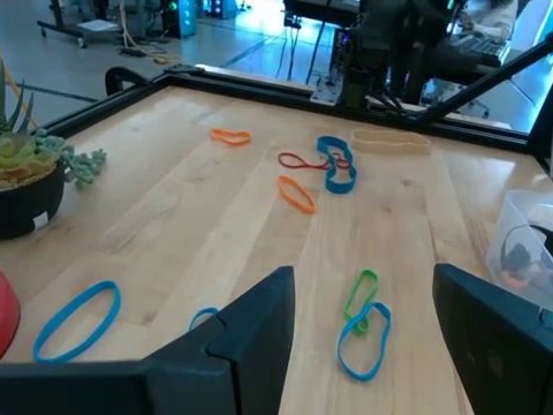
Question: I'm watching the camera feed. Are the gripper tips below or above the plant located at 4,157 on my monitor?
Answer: below

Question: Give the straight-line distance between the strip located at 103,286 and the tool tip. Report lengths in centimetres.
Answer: 26.7

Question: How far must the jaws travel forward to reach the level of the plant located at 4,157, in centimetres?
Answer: 19.3

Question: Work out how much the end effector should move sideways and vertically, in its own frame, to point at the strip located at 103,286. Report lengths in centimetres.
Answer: left by 18.9, then down by 10.1

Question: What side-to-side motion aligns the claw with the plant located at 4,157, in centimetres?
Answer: left by 26.9

